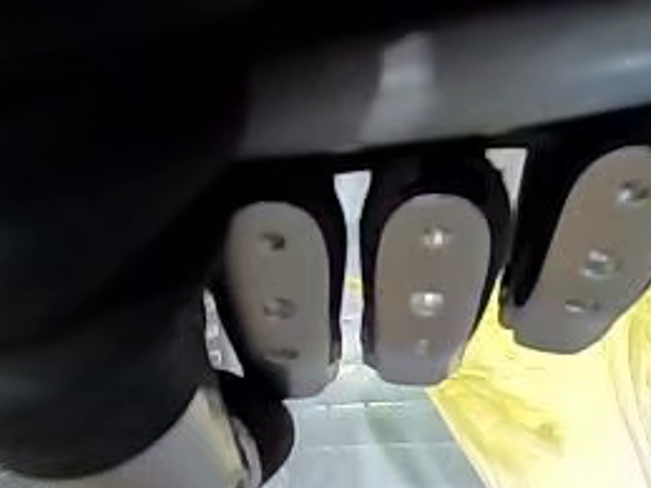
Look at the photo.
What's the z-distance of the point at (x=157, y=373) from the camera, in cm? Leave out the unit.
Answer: 7.3
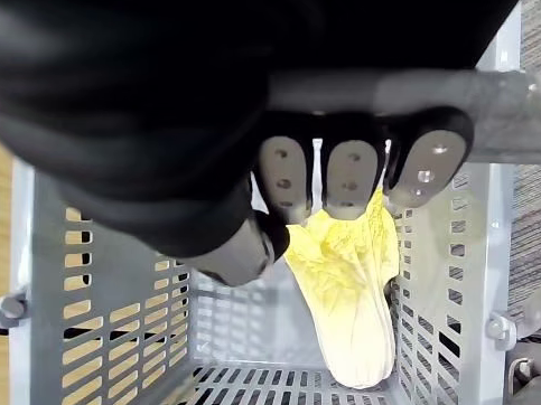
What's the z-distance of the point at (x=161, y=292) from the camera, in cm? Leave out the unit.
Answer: 31.8
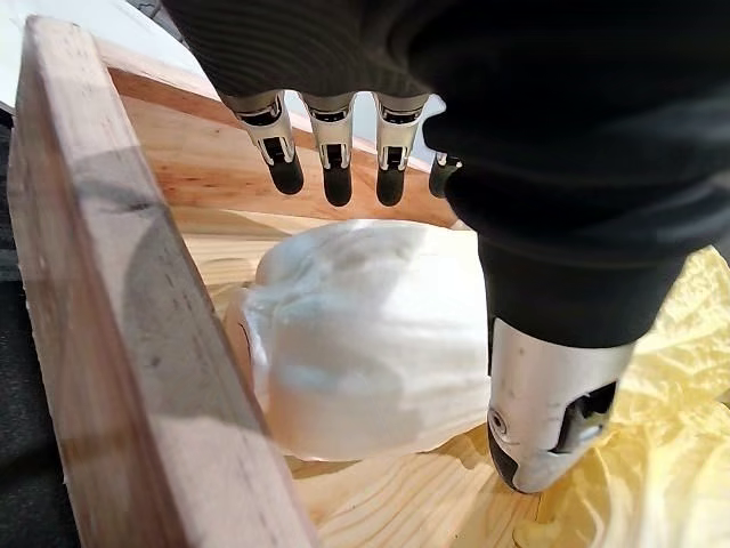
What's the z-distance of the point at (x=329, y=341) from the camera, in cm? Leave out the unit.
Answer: 13.2
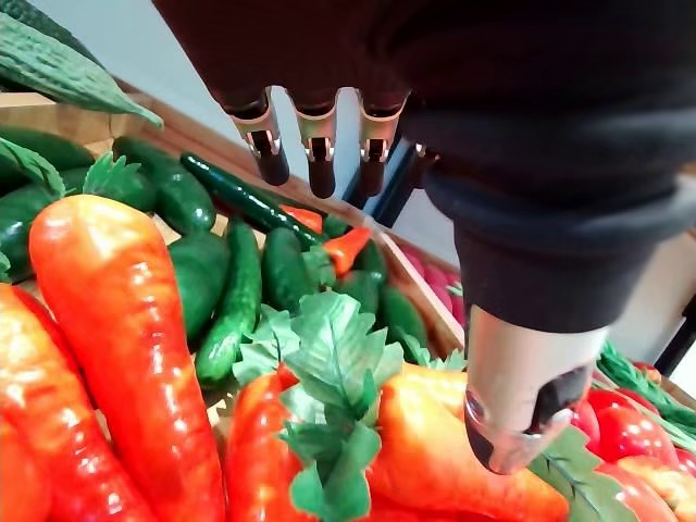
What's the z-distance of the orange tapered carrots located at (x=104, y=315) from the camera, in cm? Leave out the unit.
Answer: 10.2
